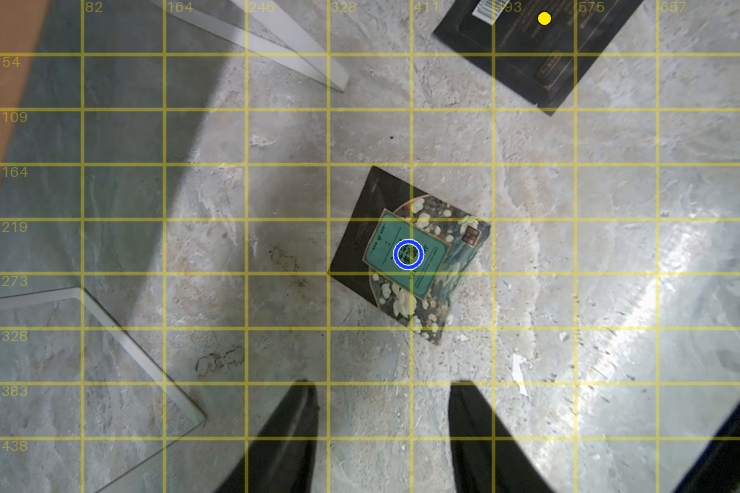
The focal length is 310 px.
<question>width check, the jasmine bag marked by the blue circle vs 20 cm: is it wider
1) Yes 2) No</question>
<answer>2</answer>
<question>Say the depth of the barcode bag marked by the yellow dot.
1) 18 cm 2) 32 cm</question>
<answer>1</answer>
